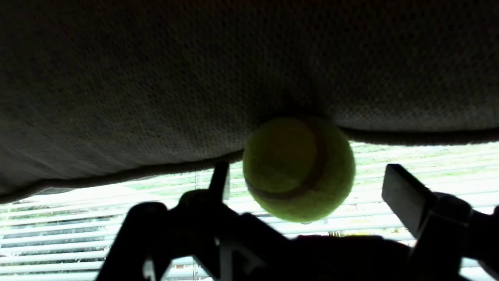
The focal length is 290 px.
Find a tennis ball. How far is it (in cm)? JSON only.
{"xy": [298, 162], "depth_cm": 13.6}
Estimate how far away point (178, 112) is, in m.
0.155
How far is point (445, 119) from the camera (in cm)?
13.8
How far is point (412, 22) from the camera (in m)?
0.104
